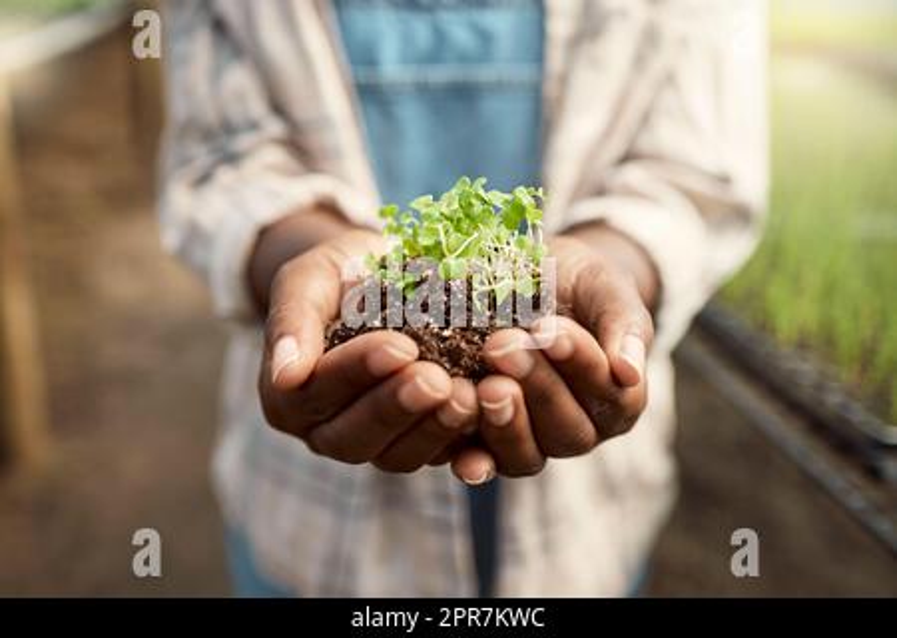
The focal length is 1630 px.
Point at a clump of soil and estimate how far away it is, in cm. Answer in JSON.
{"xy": [437, 337], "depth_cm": 72.6}
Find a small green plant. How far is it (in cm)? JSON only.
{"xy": [469, 240], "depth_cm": 74.8}
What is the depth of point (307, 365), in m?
0.685
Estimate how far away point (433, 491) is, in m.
0.884
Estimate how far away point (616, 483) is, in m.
0.922
